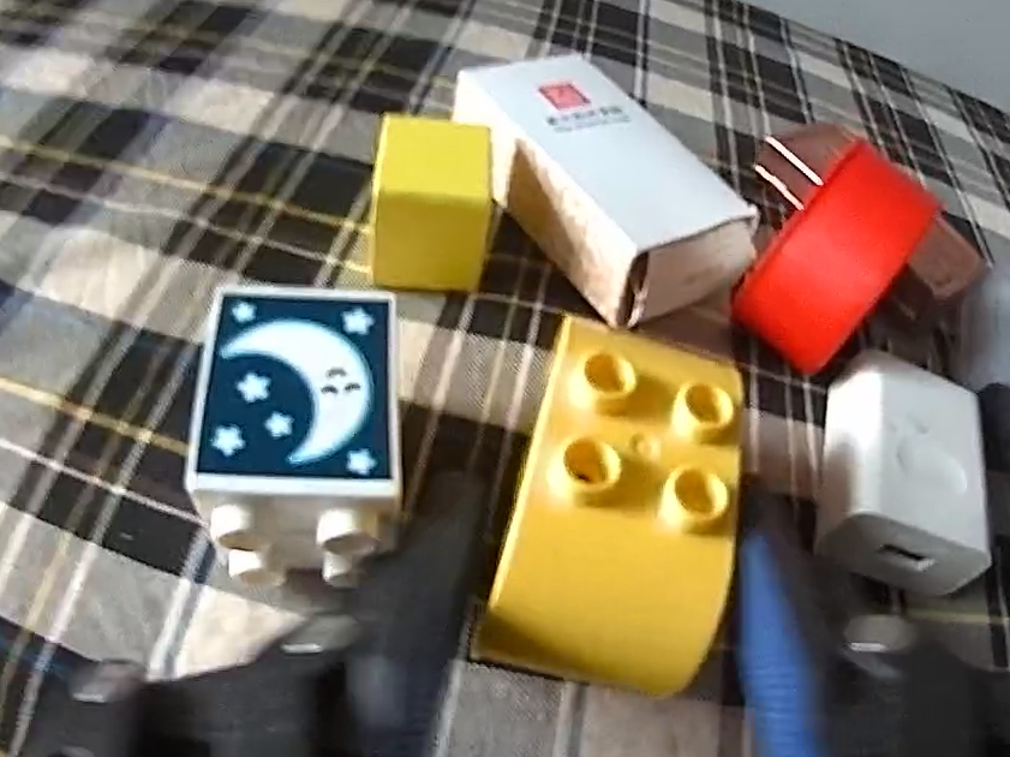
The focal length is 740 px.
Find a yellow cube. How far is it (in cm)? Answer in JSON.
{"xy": [430, 220], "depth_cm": 14.9}
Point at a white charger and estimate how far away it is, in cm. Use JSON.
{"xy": [904, 458], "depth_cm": 14.3}
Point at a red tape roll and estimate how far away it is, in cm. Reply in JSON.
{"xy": [832, 260], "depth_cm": 14.8}
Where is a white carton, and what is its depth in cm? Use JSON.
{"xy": [610, 188], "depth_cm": 16.0}
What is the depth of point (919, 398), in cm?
15.7
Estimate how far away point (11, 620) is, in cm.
8.9
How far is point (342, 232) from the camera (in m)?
0.169
